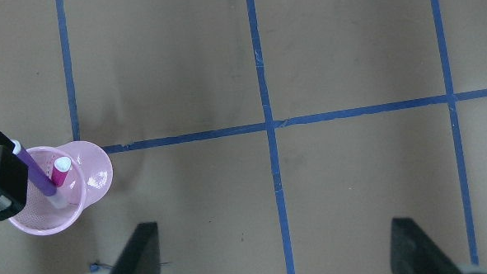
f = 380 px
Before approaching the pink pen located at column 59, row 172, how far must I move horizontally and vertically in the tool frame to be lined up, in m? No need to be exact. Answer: left: 0.20 m; down: 0.05 m
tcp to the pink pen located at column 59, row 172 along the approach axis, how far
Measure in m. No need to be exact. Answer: 0.23 m
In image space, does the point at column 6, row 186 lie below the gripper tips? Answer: no
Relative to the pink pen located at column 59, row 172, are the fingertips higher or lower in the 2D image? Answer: lower
